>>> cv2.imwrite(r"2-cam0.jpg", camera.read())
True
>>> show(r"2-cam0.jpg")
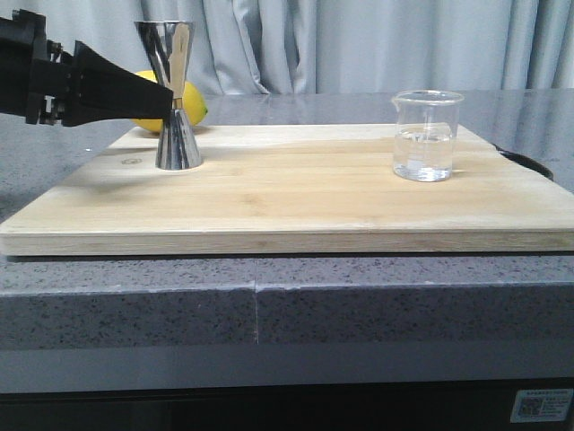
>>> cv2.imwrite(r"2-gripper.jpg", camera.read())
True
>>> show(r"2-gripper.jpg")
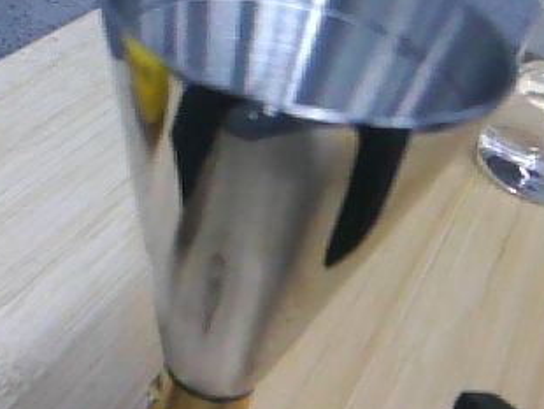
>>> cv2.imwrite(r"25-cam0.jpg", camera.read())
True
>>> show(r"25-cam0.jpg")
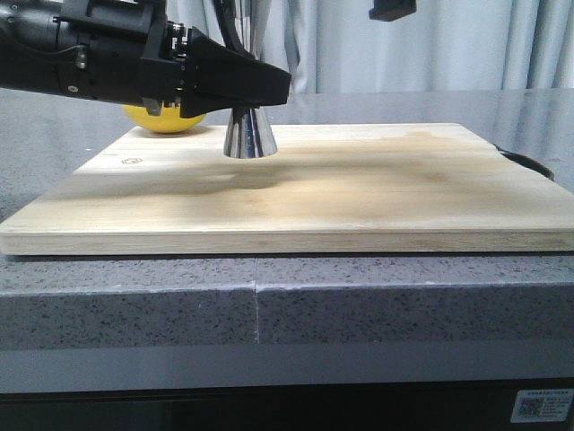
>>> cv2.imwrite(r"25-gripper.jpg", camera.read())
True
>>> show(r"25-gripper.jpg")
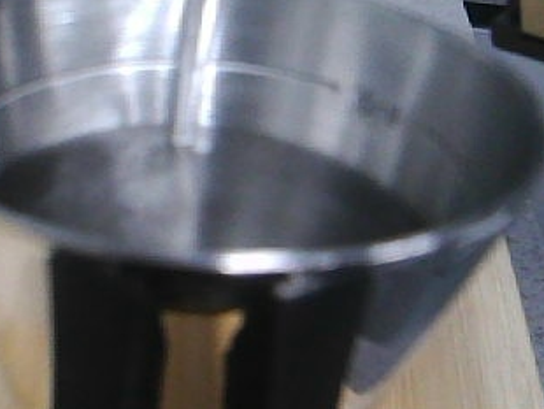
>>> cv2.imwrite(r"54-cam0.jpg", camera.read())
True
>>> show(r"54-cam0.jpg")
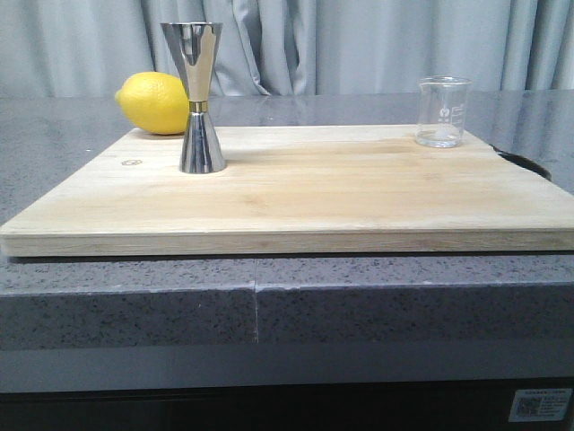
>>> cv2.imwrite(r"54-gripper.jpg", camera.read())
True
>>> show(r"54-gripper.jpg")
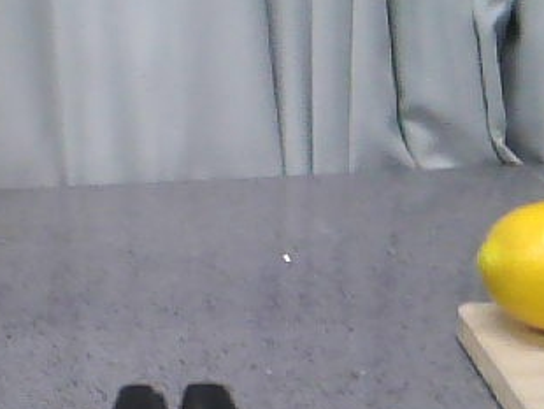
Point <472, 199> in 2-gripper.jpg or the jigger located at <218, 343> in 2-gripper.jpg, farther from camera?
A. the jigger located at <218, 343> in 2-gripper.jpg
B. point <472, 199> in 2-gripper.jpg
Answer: B. point <472, 199> in 2-gripper.jpg
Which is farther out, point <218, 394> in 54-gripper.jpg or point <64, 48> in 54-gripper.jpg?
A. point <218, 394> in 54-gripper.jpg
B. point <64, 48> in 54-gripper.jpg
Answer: B. point <64, 48> in 54-gripper.jpg
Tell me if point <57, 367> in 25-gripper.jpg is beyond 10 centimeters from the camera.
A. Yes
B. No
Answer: B. No
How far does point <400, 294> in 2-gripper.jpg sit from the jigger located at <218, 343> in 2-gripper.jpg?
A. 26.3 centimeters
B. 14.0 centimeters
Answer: B. 14.0 centimeters
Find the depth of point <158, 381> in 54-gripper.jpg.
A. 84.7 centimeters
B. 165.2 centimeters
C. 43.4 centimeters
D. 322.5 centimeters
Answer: C. 43.4 centimeters
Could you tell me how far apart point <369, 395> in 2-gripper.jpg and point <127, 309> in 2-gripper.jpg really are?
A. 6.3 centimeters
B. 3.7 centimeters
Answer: A. 6.3 centimeters
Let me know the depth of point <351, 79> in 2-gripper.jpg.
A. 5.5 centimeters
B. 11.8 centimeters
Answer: B. 11.8 centimeters
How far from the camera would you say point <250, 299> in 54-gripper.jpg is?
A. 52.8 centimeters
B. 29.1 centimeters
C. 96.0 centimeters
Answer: A. 52.8 centimeters
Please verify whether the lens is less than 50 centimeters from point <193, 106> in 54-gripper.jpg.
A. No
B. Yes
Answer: A. No
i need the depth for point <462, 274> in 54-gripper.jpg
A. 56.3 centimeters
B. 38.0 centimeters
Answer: A. 56.3 centimeters
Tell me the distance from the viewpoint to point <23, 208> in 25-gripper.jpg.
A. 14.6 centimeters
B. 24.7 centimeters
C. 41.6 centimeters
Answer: A. 14.6 centimeters
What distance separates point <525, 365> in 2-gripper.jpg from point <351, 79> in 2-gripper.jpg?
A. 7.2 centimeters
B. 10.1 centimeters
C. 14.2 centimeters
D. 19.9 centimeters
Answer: C. 14.2 centimeters
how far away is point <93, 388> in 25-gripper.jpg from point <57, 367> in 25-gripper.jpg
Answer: 0.3 centimeters
